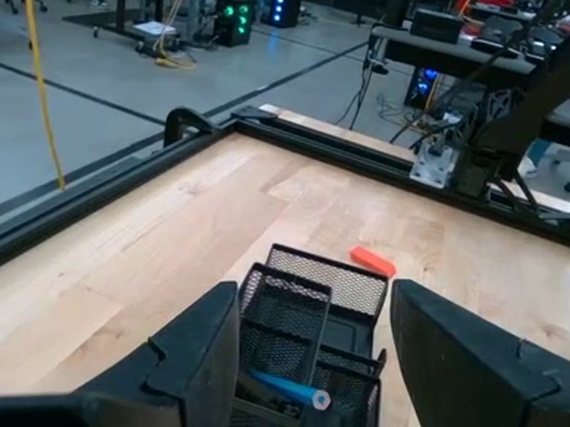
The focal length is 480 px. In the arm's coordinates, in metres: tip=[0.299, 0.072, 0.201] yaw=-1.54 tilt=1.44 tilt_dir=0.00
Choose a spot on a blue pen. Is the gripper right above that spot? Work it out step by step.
Blue pen: pixel (284, 388)
Where the gripper would land: below the image
Offset right in the image ≈ 0.017 m
Offset up in the image ≈ 0.067 m
Image right, in the arm's axes = (cos(yaw), sin(yaw)) = (cos(-1.54), sin(-1.54)) = (0.031, -1.000)
Image up, in the arm's axes = (-sin(yaw), cos(yaw)) = (1.000, 0.031)
Move = offset right · image right + offset up · image up = 0.017 · (0.031, -1.000) + 0.067 · (1.000, 0.031) = (0.068, -0.015) m
New position = tip + move = (0.299, 0.072) + (0.068, -0.015) = (0.367, 0.057) m
Distance to move = √(0.068² + (-0.015)²) = 0.070 m
Lined up (within 0.02 m)? 0.070 ≥ 0.02, so no
